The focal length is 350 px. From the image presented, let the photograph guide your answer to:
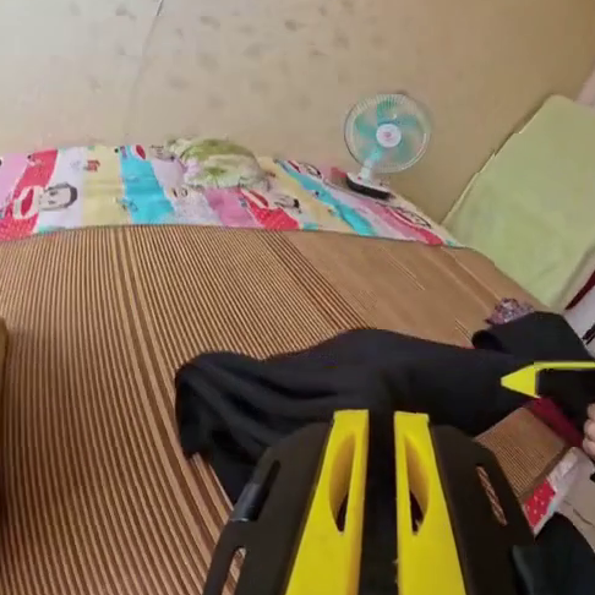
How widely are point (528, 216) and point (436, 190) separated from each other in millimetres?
507

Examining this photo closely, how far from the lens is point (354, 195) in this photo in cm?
130.9

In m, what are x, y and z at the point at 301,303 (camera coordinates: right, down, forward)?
(0.007, 0.009, 0.605)

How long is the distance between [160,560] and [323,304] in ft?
1.554

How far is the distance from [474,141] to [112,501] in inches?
80.24

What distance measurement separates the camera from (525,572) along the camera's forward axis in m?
0.045

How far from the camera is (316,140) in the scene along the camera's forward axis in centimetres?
144.5

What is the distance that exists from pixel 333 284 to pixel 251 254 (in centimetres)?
17.1

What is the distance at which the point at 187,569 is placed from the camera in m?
0.224

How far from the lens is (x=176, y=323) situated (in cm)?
48.7

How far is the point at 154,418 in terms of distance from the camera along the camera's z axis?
0.351 meters

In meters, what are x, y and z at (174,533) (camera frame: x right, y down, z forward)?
(-0.119, 0.189, 0.249)

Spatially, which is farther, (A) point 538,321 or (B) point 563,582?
(A) point 538,321

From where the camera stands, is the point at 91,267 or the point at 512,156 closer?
the point at 91,267

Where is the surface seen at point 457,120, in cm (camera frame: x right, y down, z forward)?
(71.1, -93.7, 157.0)

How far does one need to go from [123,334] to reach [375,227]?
0.818 meters

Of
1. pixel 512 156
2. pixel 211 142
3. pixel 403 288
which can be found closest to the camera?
pixel 403 288

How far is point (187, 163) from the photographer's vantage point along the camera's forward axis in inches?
42.14

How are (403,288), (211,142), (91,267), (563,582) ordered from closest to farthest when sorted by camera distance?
1. (563,582)
2. (91,267)
3. (403,288)
4. (211,142)

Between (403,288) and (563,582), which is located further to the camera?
(403,288)

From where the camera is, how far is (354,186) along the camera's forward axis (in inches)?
54.20

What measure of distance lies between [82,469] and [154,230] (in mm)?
508

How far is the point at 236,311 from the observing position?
54.1cm
